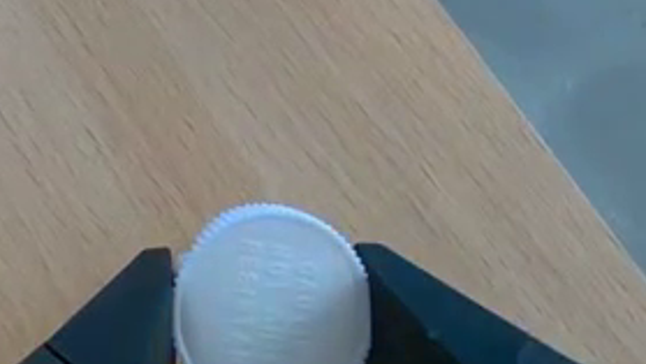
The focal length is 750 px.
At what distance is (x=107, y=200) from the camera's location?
0.151 metres

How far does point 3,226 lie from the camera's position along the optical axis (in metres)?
0.144

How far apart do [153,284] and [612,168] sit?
1.390 metres

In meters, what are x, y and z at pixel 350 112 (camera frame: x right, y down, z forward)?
(0.005, -0.015, 0.169)

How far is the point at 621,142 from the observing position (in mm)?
1401

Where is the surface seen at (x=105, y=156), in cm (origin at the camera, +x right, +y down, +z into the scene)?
(-4.6, -0.5, 15.2)

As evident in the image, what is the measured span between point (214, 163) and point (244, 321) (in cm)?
7.0

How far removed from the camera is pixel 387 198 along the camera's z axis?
168mm

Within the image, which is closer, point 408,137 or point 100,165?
point 100,165

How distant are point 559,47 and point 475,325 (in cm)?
139.8

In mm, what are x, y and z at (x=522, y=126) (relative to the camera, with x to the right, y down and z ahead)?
(44, -13, 181)

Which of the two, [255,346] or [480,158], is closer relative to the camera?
[255,346]

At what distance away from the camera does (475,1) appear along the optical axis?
1.372 meters

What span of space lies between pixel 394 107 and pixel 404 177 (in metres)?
0.016

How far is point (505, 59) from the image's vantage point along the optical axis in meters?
1.366

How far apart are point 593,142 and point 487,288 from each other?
1.287m

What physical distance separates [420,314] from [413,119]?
9.4 cm

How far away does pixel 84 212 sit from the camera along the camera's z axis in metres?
0.149

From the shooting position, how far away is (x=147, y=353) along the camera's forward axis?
74 millimetres

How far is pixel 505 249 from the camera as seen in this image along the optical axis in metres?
0.174

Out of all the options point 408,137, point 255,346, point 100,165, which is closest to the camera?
point 255,346

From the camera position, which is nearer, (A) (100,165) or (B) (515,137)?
(A) (100,165)

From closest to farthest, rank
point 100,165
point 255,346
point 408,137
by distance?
point 255,346 → point 100,165 → point 408,137
